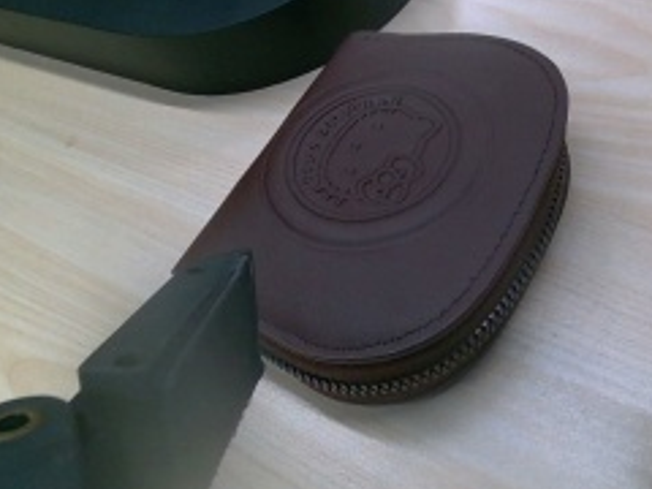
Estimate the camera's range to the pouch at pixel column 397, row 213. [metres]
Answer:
0.144 metres
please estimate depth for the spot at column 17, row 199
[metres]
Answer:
0.250 metres
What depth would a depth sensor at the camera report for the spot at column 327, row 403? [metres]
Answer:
0.155 metres
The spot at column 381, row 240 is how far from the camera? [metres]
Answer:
0.141 metres
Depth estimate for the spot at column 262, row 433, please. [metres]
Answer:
0.157 metres
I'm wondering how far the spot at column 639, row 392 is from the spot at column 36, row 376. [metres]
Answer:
0.175 metres
